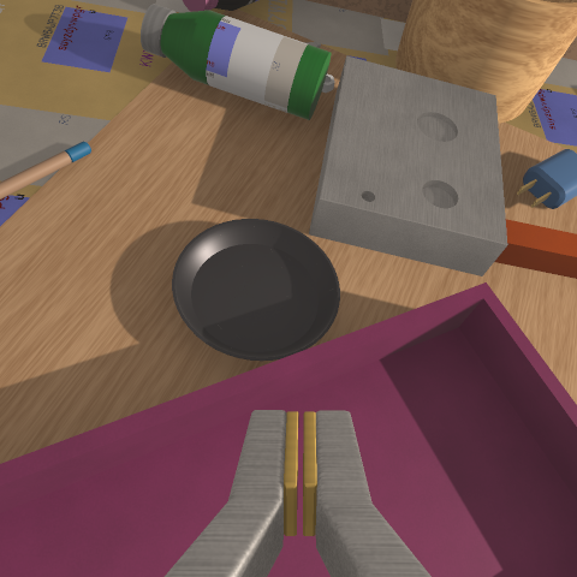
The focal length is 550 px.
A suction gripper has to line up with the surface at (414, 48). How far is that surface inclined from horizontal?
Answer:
87°
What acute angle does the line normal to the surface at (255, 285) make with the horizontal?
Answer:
90°
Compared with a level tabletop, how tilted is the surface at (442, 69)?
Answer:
87°
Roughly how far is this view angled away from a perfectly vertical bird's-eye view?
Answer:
34°
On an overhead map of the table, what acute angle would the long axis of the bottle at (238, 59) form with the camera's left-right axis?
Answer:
17°
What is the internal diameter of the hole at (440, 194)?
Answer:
2.2 centimeters
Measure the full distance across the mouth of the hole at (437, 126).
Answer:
2.7 centimeters
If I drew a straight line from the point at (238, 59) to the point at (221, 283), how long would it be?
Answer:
15.1 centimeters
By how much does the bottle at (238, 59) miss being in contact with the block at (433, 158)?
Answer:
1.0 centimeters
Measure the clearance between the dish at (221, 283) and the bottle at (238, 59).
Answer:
9.4 centimeters
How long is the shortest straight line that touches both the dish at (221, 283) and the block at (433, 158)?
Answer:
1.3 centimeters
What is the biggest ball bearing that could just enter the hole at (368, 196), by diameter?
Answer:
0.8 centimeters
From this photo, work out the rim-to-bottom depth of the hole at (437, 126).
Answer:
0.4 centimeters
